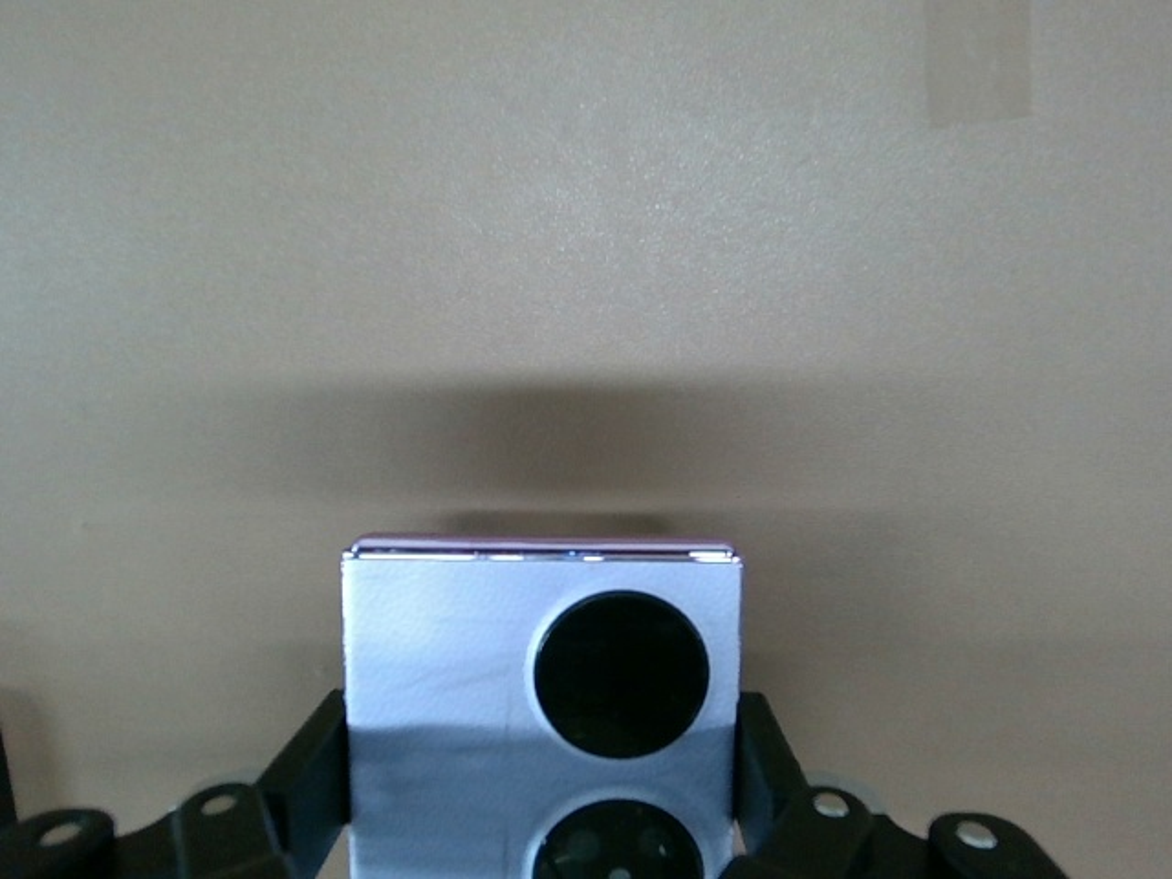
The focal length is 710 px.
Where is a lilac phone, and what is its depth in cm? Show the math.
Position in the image: (542, 707)
Endpoints: (348, 706), (735, 706)
Span in the image = 735 - 348 = 387 px
Physical span ~ 7.1 cm
Distance = focal length * physical span / span in the image = 710 * 7.1 / 387 = 13.0 cm
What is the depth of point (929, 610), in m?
0.185
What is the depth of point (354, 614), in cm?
12.7
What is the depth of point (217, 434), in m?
0.184
